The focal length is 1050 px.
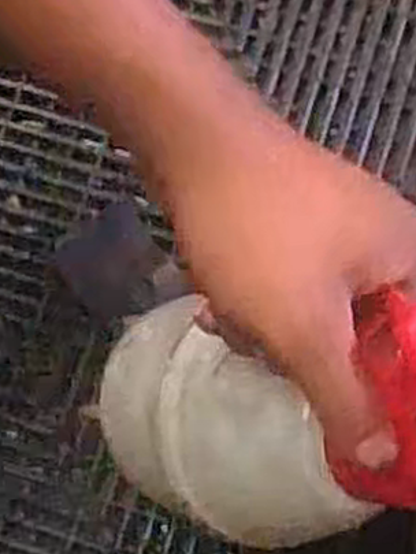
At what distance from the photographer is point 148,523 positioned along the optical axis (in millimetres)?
555

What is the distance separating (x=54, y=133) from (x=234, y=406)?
0.293 metres

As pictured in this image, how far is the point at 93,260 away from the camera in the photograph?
604 mm

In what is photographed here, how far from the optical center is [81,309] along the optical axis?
59.3 cm

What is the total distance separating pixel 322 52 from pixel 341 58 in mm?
12

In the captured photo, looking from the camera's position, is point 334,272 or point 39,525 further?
point 39,525

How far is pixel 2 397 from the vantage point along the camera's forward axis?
57.9 cm

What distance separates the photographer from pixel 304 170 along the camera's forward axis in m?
0.328

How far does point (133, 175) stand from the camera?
0.629 m

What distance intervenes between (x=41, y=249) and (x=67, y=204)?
3.3 cm

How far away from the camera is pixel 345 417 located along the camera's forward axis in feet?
1.111

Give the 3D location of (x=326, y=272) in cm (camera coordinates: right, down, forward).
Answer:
(3.6, -0.1, 32.2)

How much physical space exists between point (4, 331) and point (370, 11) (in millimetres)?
301

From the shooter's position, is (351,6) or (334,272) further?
(351,6)

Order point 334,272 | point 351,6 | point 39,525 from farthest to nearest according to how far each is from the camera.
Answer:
point 351,6 > point 39,525 > point 334,272

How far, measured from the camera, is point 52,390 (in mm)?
581

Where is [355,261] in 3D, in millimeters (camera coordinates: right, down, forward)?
(45, -4, 329)

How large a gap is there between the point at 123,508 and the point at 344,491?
0.202m

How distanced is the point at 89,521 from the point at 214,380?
0.608 feet

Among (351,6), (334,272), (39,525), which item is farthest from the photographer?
(351,6)

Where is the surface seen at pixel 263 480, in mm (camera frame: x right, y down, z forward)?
(22, 79, 399)

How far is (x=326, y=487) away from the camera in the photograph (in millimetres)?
390
